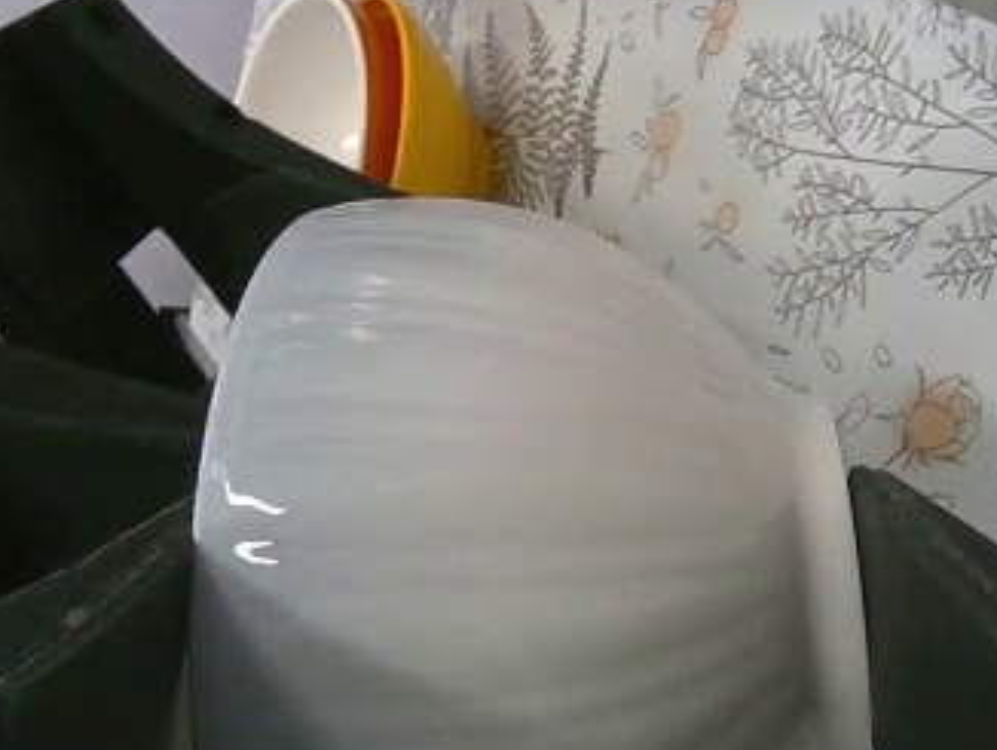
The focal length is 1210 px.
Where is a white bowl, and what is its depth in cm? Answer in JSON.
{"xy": [533, 705], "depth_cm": 10.8}
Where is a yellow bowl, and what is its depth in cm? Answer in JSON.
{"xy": [444, 148], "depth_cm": 39.6}
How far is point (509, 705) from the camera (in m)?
0.108
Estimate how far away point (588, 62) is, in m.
0.384
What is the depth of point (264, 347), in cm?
12.6
